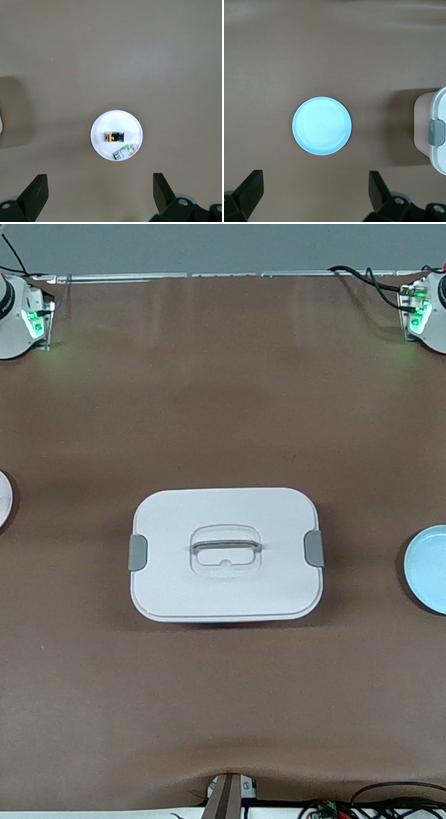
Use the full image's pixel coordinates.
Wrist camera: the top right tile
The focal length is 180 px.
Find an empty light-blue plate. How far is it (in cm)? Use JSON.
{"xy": [321, 125], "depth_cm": 57.7}
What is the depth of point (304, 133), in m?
0.58
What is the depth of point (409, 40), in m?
0.57
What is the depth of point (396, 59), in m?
0.57
